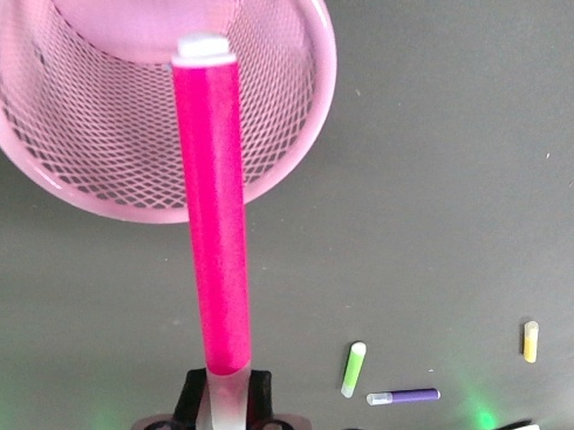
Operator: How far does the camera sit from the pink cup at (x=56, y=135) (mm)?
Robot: 137
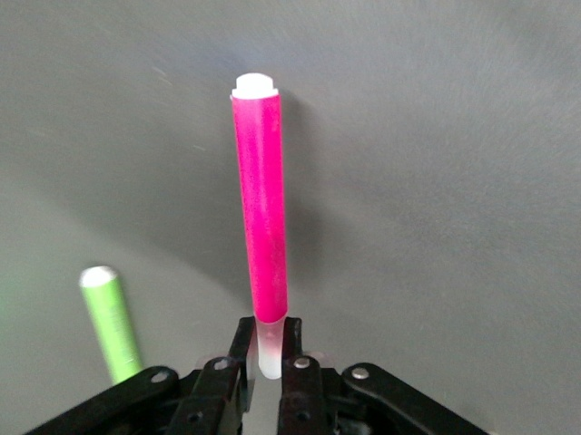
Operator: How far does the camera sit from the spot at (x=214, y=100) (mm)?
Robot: 146
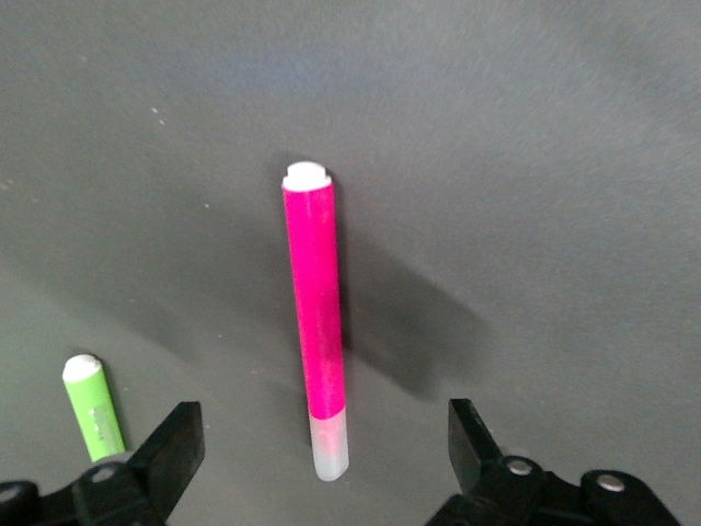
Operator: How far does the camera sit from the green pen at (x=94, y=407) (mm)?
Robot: 204
